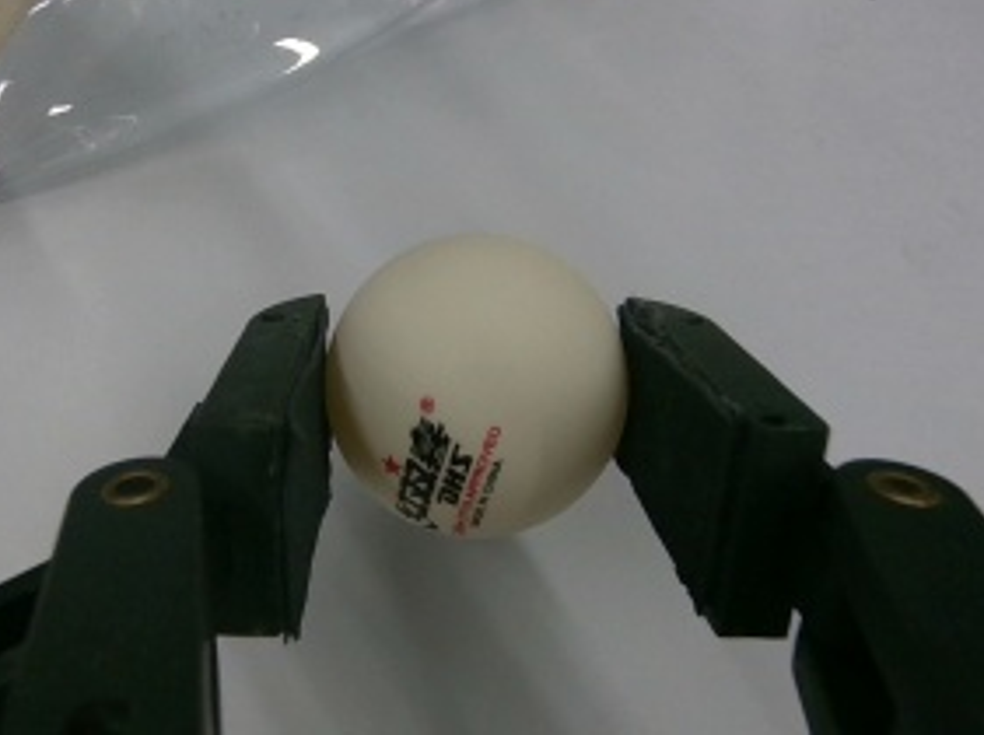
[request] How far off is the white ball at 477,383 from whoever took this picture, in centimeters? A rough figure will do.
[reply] 7cm
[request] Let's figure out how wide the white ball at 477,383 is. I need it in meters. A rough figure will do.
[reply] 0.03m
